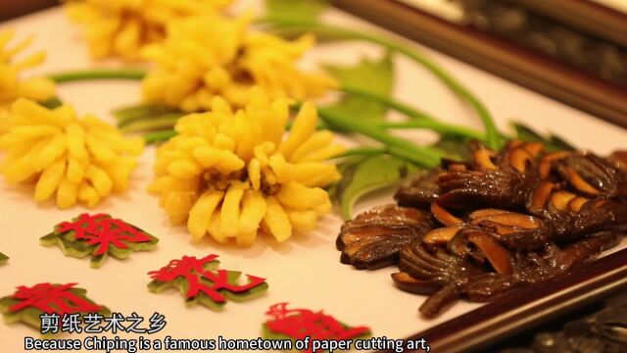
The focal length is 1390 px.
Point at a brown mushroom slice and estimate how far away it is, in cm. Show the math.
Location: (511, 220)
Edge pixels: (473, 220), (541, 222)
Apparent span = sqrt((541 - 473)**2 + (222 - 220)**2) = 68 px
Physical span ~ 2.6 cm
Distance from the camera = focal length * physical span / apparent span = 1390 * 2.6 / 68 = 53.1 cm
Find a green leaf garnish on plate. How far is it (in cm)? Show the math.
Location: (366, 178)
Edge pixels: (333, 196), (403, 160)
Apparent span = sqrt((403 - 333)**2 + (196 - 160)**2) = 79 px
Physical span ~ 3.4 cm
Distance from the camera = focal length * physical span / apparent span = 1390 * 3.4 / 79 = 59.8 cm
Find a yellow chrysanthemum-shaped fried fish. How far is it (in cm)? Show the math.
Location: (245, 172)
Edge pixels: (153, 181), (341, 152)
Apparent span = sqrt((341 - 153)**2 + (181 - 152)**2) = 190 px
Physical span ~ 7.5 cm
Distance from the camera = focal length * physical span / apparent span = 1390 * 7.5 / 190 = 54.9 cm
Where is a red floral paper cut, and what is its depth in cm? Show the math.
Location: (199, 272)
Edge pixels: (149, 272), (264, 281)
Apparent span = sqrt((264 - 149)**2 + (281 - 272)**2) = 115 px
Physical span ~ 4.3 cm
Distance from the camera = focal length * physical span / apparent span = 1390 * 4.3 / 115 = 52.0 cm
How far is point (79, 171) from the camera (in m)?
0.57
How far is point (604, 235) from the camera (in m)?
0.54
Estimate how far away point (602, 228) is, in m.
0.54
